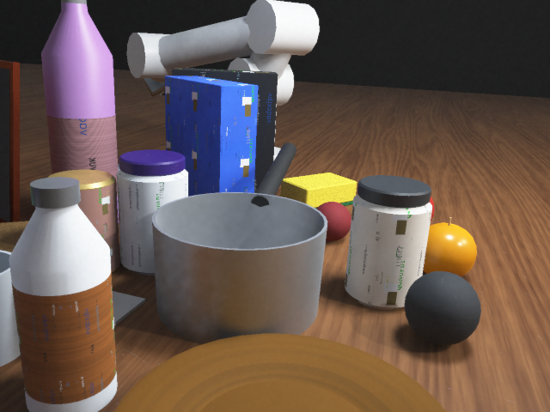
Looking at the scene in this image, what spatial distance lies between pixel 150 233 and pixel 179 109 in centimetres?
26.9

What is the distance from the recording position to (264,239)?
23.02 inches

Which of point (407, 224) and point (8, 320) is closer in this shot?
point (8, 320)

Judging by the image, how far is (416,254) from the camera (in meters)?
0.508

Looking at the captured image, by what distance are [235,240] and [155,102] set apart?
66.77 inches

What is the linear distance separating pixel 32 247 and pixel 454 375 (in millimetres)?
342

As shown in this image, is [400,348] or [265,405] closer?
[265,405]

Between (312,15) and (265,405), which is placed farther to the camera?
(312,15)

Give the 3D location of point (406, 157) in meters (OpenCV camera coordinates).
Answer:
(0.333, -0.123, 1.287)

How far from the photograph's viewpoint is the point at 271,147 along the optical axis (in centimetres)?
87.1

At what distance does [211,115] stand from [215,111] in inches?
0.44

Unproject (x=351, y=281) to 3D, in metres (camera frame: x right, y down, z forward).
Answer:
(0.081, 0.080, 0.537)

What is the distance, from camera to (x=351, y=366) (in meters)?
0.409

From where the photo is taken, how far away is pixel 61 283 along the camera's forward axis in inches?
12.61

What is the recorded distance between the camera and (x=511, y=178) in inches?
44.30

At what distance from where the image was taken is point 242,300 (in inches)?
16.95

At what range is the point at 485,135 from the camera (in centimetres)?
171.1

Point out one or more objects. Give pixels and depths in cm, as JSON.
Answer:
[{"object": "ball", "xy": [443, 308], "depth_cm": 43.5}, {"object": "bottle", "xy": [79, 94], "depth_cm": 63.8}, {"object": "box", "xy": [213, 132], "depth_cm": 68.8}]
